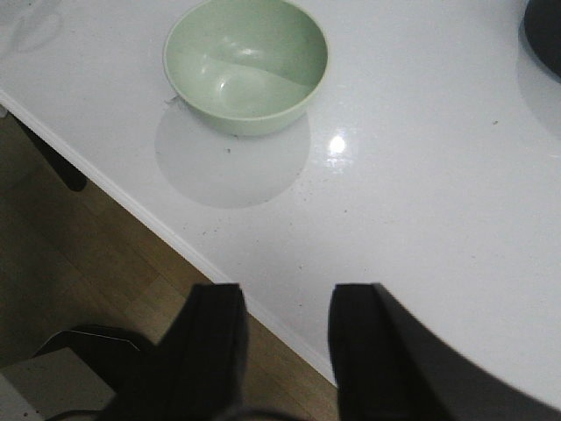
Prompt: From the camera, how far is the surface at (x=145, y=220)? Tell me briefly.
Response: 13.8 in.

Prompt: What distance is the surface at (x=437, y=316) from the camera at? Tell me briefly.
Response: Estimated at 12.7 in.

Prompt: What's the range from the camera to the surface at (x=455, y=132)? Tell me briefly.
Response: Around 15.4 in.

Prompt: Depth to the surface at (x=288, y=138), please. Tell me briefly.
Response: Depth: 15.1 in.

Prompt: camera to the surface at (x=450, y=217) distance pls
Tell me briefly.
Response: Maybe 14.0 in.

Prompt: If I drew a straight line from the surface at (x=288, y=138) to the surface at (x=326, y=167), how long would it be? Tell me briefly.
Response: Roughly 1.7 in.

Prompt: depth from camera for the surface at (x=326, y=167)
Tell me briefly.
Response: Approximately 14.7 in.

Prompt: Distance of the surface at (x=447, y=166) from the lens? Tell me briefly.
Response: The surface at (x=447, y=166) sits about 14.8 in away.

